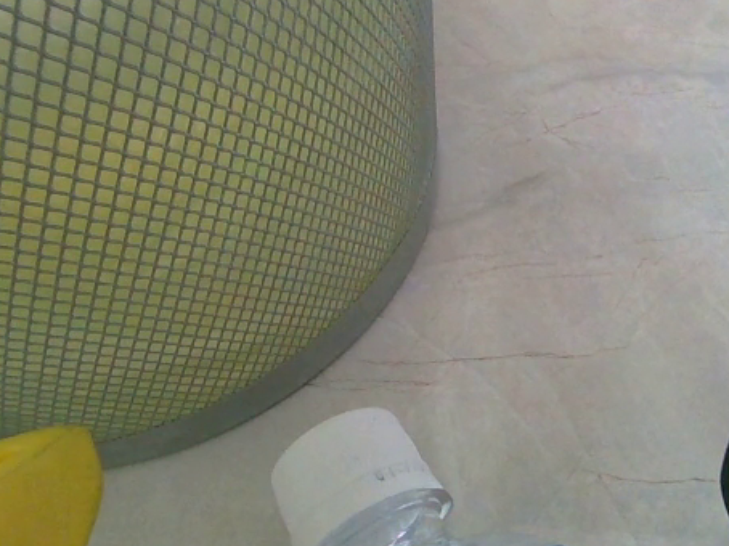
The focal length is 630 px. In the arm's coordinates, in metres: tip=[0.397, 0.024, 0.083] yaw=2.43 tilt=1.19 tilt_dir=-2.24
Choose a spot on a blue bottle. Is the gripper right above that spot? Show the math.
Blue bottle: at (354, 474)
Going straight down, the gripper lands at: (430, 525)
Gap right in the image ≈ -0.015 m
Gap up in the image ≈ 0.008 m
Image right, in the arm's axes = (cos(yaw), sin(yaw)) = (cos(2.43), sin(2.43)) = (-0.757, 0.653)
Image up, in the arm's axes = (-sin(yaw), cos(yaw)) = (-0.653, -0.757)
Move = gap right × image right + gap up × image up = -0.015 × (-0.757, 0.653) + 0.008 × (-0.653, -0.757) = (0.006, -0.016) m
New position = tip + move = (0.397, 0.024) + (0.006, -0.016) = (0.403, 0.008) m
Distance to move = √(0.006² + (-0.016)²) = 0.017 m
Lined up (within 0.02 m)? 0.017 < 0.02, so yes
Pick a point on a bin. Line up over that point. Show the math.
Bin: at (153, 121)
Going straight down, the gripper lands at: (430, 525)
Gap right in the image ≈ -0.039 m
Gap up in the image ≈ 0.045 m
Image right, in the arm's axes = (cos(yaw), sin(yaw)) = (cos(2.43), sin(2.43)) = (-0.757, 0.653)
Image up, in the arm's axes = (-sin(yaw), cos(yaw)) = (-0.653, -0.757)
Move = gap right × image right + gap up × image up = -0.039 × (-0.757, 0.653) + 0.045 × (-0.653, -0.757) = (0.000, -0.060) m
New position = tip + move = (0.397, 0.024) + (0.000, -0.060) = (0.397, -0.036) m
Distance to move = √(0.000² + (-0.060)²) = 0.060 m
Already lined up (within 0.02 m)? 0.060 ≥ 0.02, so no
